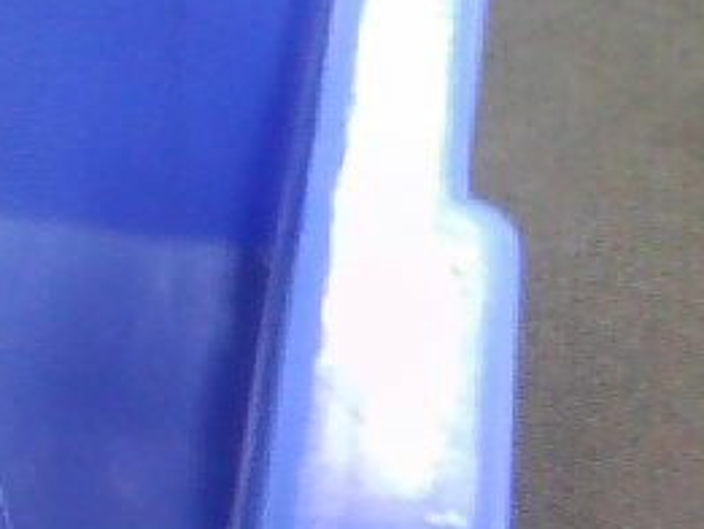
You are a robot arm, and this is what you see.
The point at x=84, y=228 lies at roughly 333 mm from the camera.
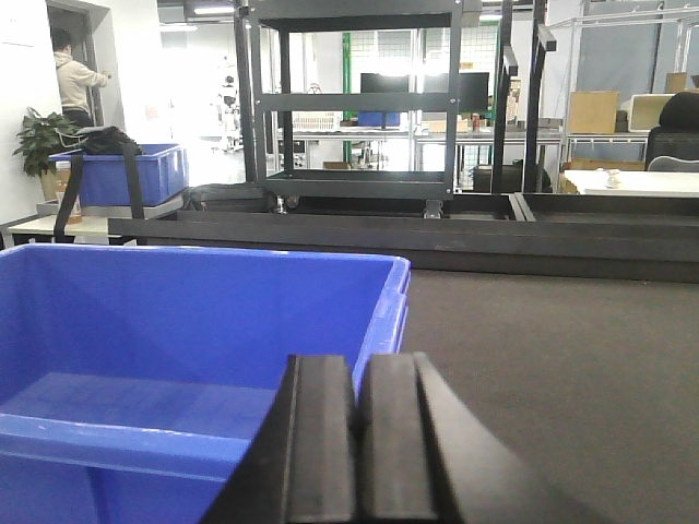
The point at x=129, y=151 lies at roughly 1654 mm from the camera.
